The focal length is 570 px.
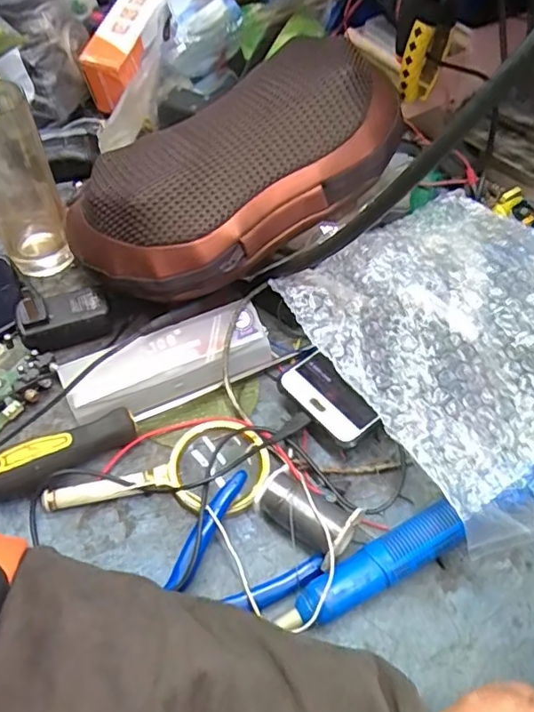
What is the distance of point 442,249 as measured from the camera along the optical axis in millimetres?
391

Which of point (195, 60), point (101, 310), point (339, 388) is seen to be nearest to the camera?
point (339, 388)

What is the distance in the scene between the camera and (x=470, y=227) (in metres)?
0.398

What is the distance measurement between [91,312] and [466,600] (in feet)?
1.120

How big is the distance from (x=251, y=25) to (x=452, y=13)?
0.888 feet

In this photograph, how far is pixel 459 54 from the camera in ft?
1.774

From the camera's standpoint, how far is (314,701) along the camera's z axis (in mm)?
244

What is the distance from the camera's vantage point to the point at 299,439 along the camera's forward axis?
16.30 inches

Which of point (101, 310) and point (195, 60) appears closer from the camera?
point (101, 310)

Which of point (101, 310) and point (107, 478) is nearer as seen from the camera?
point (107, 478)

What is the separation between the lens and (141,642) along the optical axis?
10.31 inches

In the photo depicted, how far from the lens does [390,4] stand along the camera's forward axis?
471mm

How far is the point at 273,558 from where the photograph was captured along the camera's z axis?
0.367 m

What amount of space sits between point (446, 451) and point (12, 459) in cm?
27.6

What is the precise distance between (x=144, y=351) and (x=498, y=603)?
29.2 cm

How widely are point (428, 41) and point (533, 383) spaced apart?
0.286 meters

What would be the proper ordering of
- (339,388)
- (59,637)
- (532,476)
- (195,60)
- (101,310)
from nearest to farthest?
(59,637) → (532,476) → (339,388) → (101,310) → (195,60)

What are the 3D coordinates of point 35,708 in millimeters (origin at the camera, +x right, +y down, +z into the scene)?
(-97, 147, 238)

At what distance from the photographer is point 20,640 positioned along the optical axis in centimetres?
24.9

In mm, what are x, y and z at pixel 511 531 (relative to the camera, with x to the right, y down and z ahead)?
(140, 100, 324)

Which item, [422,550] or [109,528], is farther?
[109,528]

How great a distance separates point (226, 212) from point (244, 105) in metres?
0.079

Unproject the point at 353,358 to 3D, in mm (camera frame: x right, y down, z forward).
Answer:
(60, 2, 396)
